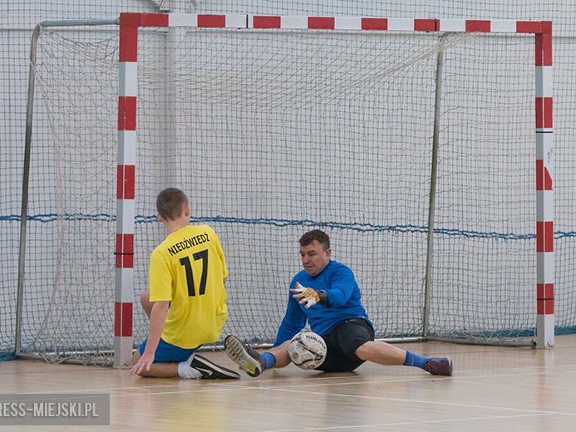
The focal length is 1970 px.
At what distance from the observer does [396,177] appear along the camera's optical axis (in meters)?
22.3

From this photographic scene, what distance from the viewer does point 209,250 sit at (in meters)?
14.5

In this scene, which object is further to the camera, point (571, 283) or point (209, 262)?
point (571, 283)

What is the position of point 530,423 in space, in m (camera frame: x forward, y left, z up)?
(10.00, -1.23, -1.05)

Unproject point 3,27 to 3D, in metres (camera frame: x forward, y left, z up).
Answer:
(19.04, 2.75, 1.83)

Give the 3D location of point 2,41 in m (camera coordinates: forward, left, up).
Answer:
(19.06, 2.76, 1.69)

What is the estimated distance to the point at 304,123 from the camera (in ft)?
70.8

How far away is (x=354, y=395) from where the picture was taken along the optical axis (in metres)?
12.4

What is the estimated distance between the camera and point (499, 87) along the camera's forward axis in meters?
23.2

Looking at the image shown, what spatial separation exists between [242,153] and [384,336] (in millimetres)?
2477

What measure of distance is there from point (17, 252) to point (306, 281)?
184 inches

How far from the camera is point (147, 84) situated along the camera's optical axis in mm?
19857

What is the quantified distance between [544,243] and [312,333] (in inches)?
170

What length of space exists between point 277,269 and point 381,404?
9.61 metres

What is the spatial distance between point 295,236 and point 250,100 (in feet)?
5.43

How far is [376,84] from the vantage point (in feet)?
72.2

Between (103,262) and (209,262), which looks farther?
(103,262)

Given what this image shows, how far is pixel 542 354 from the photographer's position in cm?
1753

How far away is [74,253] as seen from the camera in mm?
17919

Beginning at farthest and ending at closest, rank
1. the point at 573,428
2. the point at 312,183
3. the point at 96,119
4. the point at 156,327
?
the point at 312,183 > the point at 96,119 > the point at 156,327 > the point at 573,428

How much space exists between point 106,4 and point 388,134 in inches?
152

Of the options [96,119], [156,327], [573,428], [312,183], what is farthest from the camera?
[312,183]
